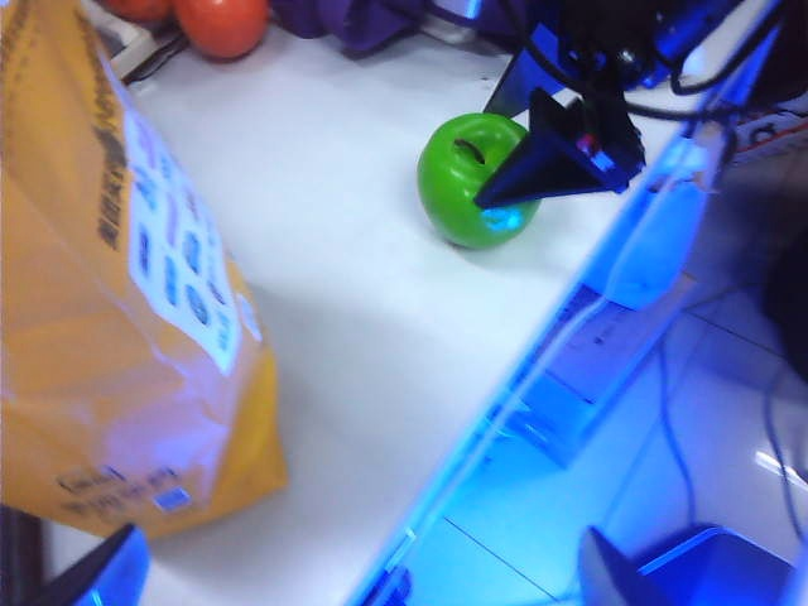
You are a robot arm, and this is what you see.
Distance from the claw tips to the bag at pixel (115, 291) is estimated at 10.7cm.
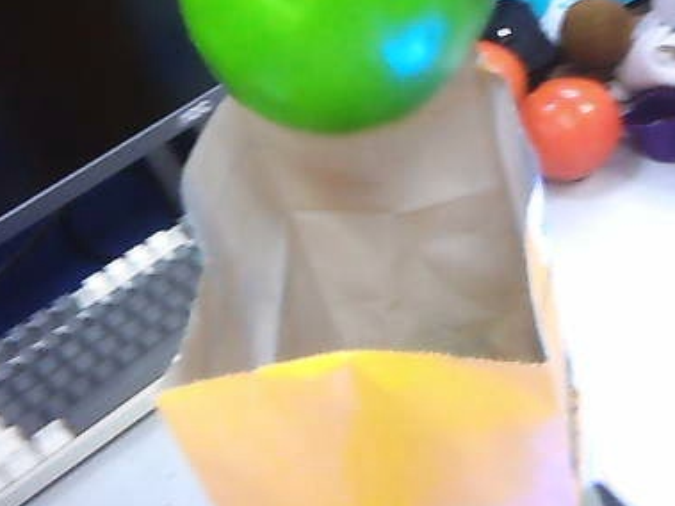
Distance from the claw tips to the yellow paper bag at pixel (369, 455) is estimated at 11.4cm.
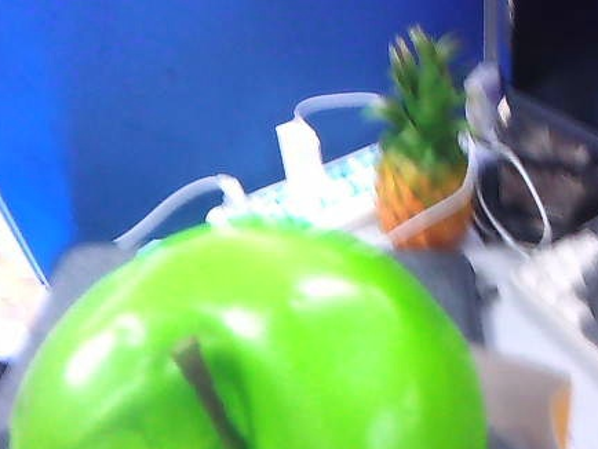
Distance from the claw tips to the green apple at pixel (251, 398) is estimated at 1.8cm.
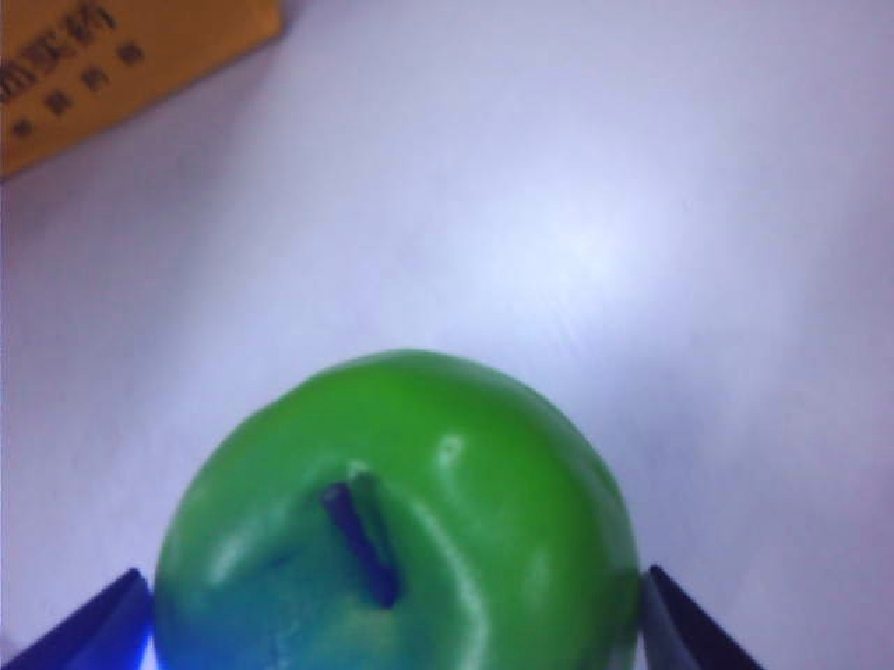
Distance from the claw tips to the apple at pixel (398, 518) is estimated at 1.9cm.
